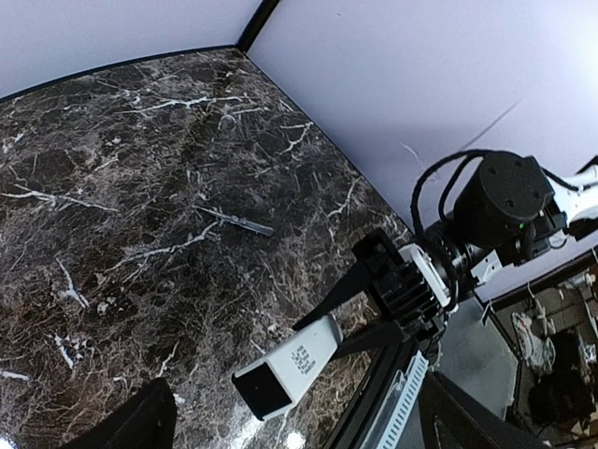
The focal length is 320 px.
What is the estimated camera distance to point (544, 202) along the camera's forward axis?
0.18m

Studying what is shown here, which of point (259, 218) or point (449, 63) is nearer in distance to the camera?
point (259, 218)

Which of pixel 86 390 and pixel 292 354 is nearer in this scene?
pixel 292 354

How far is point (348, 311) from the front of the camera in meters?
0.51

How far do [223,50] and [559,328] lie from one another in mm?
4673

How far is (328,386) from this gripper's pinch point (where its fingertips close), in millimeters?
379

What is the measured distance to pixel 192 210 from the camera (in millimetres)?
450

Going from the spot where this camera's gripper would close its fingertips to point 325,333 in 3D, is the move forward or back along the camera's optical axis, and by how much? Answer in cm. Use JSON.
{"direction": "forward", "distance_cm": 14.3}

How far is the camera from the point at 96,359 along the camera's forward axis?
0.28 m

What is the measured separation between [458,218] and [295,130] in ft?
1.70

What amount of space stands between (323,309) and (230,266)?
0.736ft

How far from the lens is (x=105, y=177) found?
0.39 metres

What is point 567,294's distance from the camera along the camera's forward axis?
328.8cm

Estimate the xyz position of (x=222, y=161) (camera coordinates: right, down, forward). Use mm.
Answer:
(-116, -109, 529)

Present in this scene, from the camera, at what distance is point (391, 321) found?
22.7 centimetres

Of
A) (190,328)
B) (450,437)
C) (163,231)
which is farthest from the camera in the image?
(163,231)

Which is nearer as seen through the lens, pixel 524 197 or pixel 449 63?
pixel 524 197

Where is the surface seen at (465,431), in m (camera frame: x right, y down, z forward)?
(0.044, 0.051, 0.061)

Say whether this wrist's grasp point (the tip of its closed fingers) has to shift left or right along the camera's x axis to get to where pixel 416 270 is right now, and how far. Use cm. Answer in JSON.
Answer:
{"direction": "right", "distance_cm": 6.6}

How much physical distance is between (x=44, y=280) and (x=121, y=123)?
10.91 inches

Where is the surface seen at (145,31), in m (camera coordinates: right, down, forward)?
(-0.289, -0.385, 0.510)

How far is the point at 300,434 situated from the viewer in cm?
36.3

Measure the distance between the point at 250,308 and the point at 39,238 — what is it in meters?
0.29

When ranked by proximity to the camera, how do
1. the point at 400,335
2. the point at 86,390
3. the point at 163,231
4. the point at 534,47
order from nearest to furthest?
the point at 400,335 → the point at 86,390 → the point at 163,231 → the point at 534,47

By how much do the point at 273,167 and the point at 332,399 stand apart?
1.340 feet

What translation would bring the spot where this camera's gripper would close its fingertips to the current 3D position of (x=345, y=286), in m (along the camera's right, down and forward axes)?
(0.039, -0.007, 0.150)

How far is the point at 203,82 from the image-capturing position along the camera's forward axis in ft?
1.99
